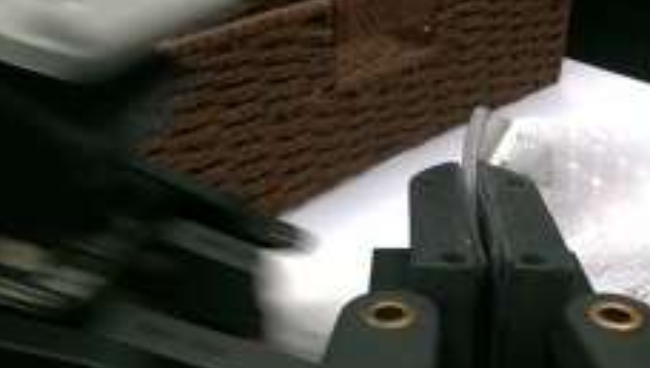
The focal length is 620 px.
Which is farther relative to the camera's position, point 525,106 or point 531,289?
point 525,106

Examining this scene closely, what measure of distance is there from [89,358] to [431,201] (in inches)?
2.49

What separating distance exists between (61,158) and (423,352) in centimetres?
5.6

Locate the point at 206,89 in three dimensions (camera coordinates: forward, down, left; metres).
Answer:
(0.321, -0.047, 0.058)

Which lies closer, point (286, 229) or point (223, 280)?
point (223, 280)

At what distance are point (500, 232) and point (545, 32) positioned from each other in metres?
0.40

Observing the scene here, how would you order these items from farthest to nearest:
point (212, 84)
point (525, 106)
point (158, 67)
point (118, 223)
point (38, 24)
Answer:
point (525, 106), point (212, 84), point (118, 223), point (158, 67), point (38, 24)

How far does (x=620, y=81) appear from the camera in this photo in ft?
1.56

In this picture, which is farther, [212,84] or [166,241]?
[212,84]

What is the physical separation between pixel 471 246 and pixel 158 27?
0.06 meters

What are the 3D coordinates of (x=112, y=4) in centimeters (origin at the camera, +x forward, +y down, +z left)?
(8.9, -2.4, 2.8)

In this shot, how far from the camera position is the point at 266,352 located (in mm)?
118

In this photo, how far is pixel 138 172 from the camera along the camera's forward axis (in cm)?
15.2

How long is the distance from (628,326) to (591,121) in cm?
39.0

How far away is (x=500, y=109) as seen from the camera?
0.46 metres

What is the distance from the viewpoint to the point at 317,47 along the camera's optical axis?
1.139 feet

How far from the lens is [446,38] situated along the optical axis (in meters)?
0.40

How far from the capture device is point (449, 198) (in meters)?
0.12

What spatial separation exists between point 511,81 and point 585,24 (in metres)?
1.11

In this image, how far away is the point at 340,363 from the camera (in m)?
0.08

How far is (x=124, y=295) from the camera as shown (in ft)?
0.40

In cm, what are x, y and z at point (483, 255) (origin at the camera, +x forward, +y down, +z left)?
(10.6, 1.3, -2.8)

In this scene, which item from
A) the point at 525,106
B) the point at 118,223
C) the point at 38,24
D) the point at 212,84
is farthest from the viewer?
the point at 525,106
